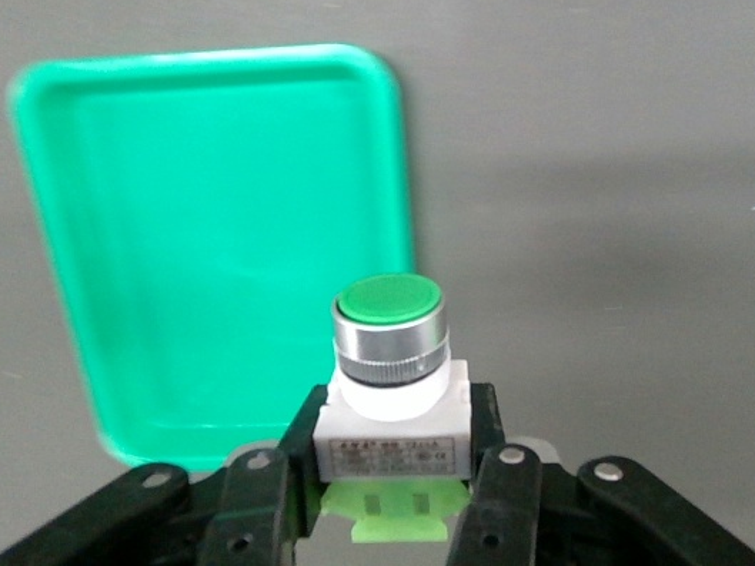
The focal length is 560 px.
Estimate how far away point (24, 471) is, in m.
0.505
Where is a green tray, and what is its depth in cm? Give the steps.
Position in the image: (220, 188)
Edges: (56, 271), (410, 244)
Apparent span = sqrt((410 - 56)^2 + (271 - 244)^2) = 355 px
Actual span: about 26.6 cm
Depth = focal length * actual span / apparent span = 560 * 26.6 / 355 = 42.0 cm
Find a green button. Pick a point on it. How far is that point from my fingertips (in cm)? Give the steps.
Where the fingertips would meet: at (403, 438), depth: about 16.4 cm
Green button: at (391, 298), depth: about 13.8 cm
Ahead = object depth - fingertip depth = 13.8 - 16.4 = -2.6 cm
Right of the fingertips: about -0.1 cm
Down from the fingertips: about -4.5 cm
Straight-line distance = sqrt(ahead^2 + right^2 + down^2) = sqrt((-2.6)^2 + (-0.1)^2 + (-4.5)^2) = 5.2 cm
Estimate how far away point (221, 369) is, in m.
0.463
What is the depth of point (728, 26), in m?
0.370
